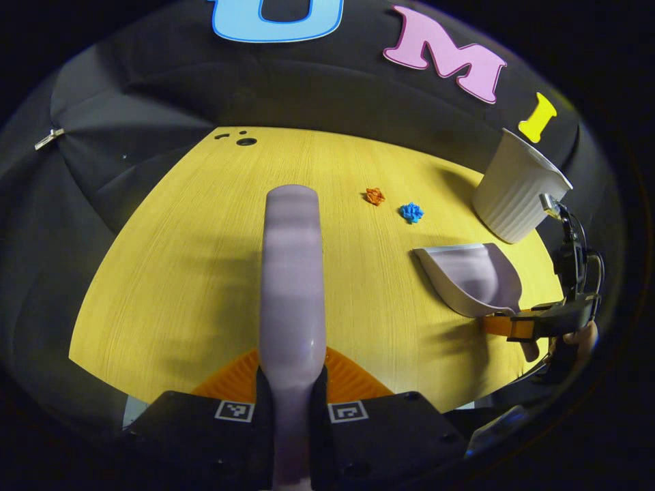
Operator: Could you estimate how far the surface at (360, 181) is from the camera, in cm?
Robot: 45.4 cm.
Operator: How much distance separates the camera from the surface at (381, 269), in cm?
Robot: 31.9 cm.
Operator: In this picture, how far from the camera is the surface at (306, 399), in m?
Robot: 0.089 m.
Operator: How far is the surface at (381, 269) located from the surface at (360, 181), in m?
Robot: 0.239 m.
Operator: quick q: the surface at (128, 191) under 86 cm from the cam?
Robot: Yes.
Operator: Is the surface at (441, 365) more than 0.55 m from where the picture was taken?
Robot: No.
